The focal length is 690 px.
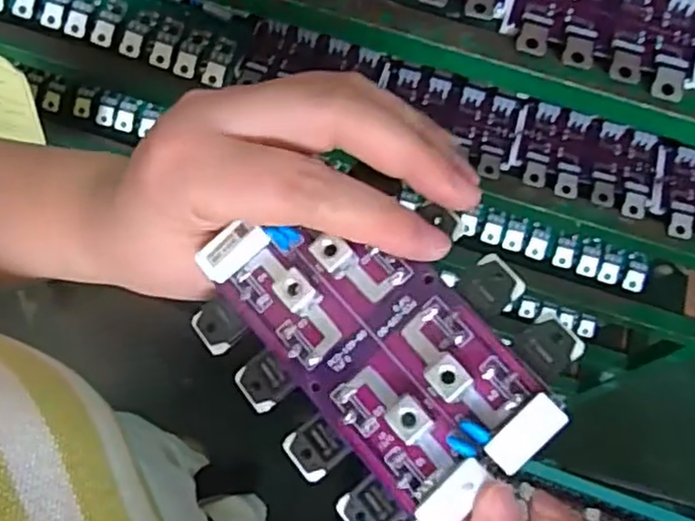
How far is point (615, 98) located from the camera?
37.7 centimetres

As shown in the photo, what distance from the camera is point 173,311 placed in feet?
4.105

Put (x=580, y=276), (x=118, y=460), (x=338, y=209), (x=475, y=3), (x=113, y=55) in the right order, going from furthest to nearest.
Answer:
(x=580, y=276) > (x=113, y=55) > (x=475, y=3) > (x=118, y=460) > (x=338, y=209)

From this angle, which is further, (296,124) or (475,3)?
(475,3)

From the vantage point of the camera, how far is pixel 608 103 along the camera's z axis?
0.380 m

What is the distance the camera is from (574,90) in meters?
0.379

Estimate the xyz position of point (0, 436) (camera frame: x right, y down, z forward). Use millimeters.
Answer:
(-108, 55, 215)

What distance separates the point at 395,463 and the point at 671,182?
0.408 metres

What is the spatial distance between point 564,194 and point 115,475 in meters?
0.377

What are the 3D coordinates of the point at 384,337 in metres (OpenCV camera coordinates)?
(0.011, 0.023, 0.211)

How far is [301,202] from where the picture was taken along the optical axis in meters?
0.197

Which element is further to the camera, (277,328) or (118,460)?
(118,460)

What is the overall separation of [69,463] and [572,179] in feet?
1.308

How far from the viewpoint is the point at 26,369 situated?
24.8cm

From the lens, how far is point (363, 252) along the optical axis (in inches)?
8.50

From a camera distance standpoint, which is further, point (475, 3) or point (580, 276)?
point (580, 276)

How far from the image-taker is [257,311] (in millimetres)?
220

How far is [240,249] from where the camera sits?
0.217 meters

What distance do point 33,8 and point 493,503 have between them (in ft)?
1.683

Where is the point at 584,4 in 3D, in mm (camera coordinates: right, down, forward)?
(133, -144, 388)

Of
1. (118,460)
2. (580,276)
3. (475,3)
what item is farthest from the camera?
(580,276)

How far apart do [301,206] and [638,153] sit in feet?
1.337

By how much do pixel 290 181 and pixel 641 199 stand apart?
389mm
